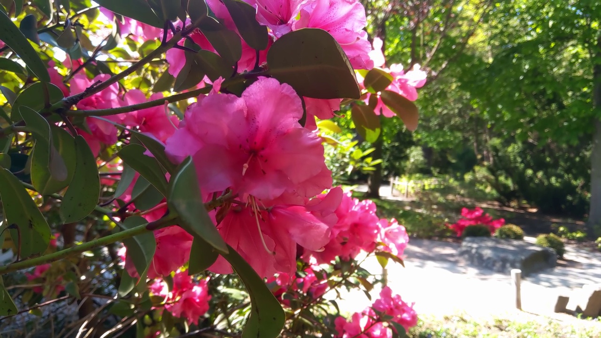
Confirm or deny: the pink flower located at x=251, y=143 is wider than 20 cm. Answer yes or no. no
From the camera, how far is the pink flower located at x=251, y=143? 28.2 cm
